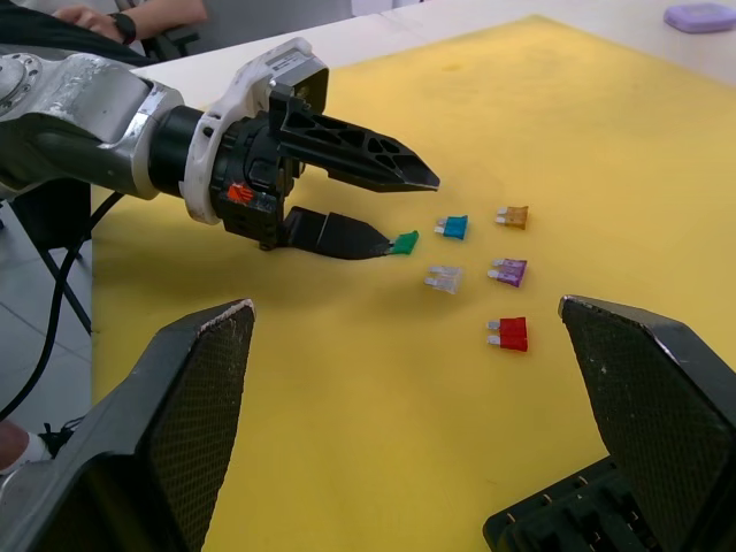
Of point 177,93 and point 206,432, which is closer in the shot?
point 206,432

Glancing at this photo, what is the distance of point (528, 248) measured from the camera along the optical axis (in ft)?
0.88

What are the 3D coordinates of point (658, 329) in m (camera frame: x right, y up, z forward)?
(0.049, -0.010, 0.074)

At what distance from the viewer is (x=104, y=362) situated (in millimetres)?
235

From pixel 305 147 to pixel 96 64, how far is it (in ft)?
0.39

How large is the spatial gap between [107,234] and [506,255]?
0.27m

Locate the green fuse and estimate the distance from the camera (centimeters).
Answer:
(405, 240), 28.1 centimeters

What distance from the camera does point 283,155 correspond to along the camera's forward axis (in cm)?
21.8

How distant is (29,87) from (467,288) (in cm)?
24.8

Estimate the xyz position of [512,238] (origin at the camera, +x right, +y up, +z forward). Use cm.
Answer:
(9.0, 2.1, 27.7)

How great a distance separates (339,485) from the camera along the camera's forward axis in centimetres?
18.2

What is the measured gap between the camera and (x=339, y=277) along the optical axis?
0.864ft

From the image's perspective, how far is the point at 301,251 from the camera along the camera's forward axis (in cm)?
28.1

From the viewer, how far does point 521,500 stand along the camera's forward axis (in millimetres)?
162

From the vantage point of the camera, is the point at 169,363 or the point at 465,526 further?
the point at 465,526

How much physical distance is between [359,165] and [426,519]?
152 millimetres

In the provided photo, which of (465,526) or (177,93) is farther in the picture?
(177,93)

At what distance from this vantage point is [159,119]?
23.0 centimetres
